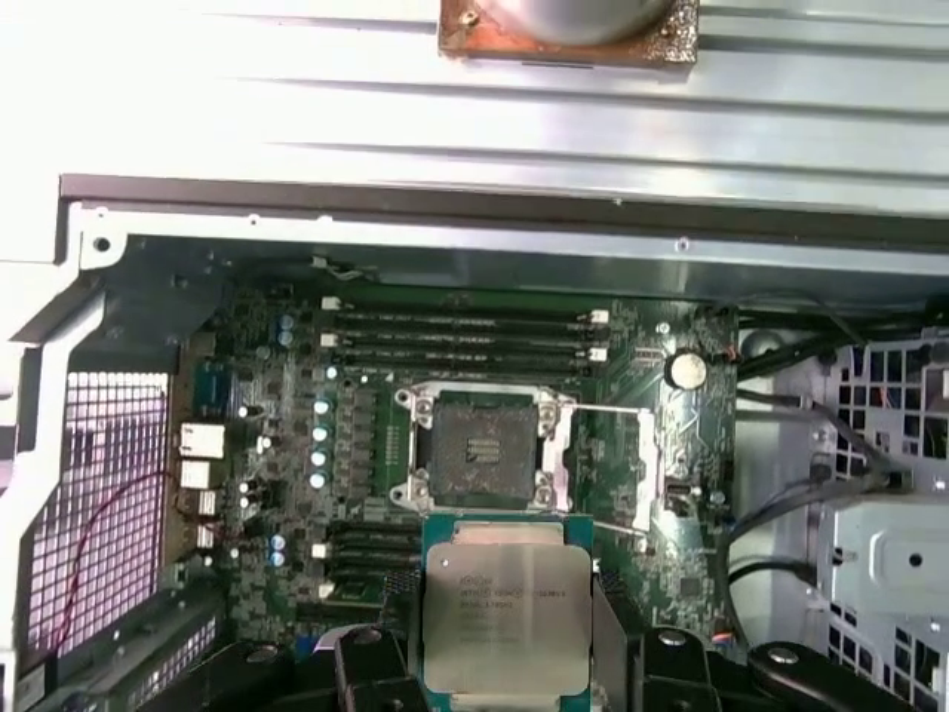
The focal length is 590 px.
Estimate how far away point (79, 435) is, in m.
0.231
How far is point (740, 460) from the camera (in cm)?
34.9
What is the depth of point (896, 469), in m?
0.290
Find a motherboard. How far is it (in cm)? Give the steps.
Location: (380, 407)
Opposite edges: (227, 461), (730, 477)
Size in the image = √((730 - 227)² + (477 - 461)²) = 503 px
Physical size ≈ 28.5 cm
Depth = focal length · physical size / size in the image = 590 · 28.5 / 503 = 33.4 cm
